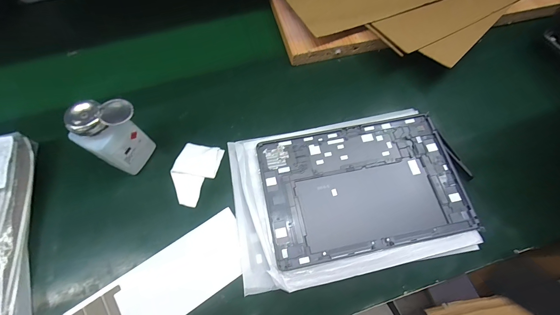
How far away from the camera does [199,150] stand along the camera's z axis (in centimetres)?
37.0

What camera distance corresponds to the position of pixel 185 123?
0.396m

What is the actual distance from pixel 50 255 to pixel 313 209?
33.6cm

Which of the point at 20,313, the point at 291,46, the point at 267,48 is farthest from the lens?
the point at 267,48

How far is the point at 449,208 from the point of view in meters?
0.331

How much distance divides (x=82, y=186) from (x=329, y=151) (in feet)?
1.120

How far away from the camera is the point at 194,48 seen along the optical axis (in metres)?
0.466

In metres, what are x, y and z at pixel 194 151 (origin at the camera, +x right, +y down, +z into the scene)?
(-0.122, -0.008, 0.368)

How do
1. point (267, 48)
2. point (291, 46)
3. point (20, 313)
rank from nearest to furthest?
1. point (20, 313)
2. point (291, 46)
3. point (267, 48)

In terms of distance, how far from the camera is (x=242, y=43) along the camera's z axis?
47.1 centimetres

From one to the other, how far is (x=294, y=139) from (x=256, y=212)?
0.116 m

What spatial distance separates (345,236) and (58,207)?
1.226 feet

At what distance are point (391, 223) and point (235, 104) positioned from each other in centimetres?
28.2

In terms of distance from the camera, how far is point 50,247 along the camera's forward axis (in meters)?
0.325

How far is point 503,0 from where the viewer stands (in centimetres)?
42.2

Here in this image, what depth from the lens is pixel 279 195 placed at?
13.24 inches

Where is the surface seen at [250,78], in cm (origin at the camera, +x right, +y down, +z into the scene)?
(-4.9, -13.1, 42.9)

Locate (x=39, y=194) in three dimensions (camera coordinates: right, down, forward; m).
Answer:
(-0.314, 0.048, 0.336)

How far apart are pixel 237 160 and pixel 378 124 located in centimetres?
21.1

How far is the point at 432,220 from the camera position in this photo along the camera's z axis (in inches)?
12.77

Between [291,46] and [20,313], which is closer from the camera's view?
[20,313]

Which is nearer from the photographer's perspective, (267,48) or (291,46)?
(291,46)
